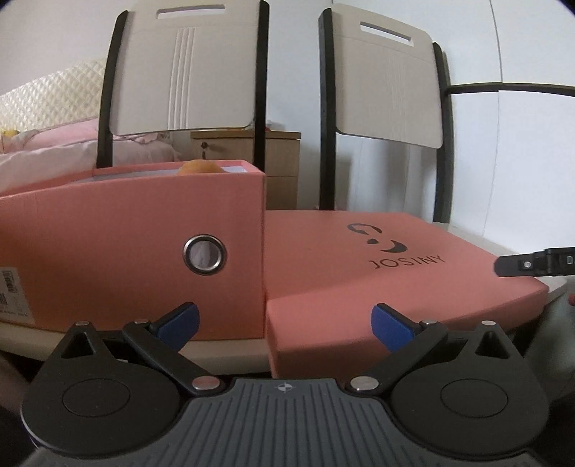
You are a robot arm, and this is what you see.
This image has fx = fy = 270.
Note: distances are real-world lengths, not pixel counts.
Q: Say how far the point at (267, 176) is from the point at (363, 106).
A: 53.3cm.
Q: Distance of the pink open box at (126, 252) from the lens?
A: 14.7cm.
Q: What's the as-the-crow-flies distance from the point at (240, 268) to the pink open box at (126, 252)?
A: 7.4cm.
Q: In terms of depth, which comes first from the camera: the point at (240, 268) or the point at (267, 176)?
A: The point at (240, 268).
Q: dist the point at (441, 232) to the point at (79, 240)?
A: 43.8cm.
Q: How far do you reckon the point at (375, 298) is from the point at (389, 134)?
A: 46.0cm.
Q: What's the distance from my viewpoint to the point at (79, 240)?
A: 13.7cm.
